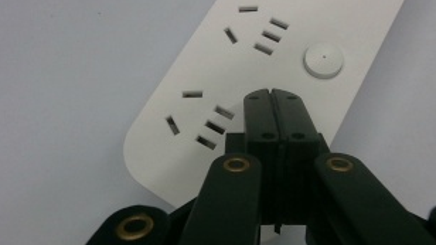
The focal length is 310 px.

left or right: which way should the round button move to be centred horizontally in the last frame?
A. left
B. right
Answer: A
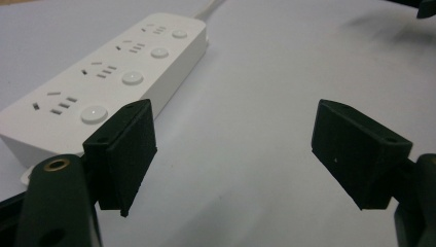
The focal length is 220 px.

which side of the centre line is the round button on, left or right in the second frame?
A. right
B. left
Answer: B
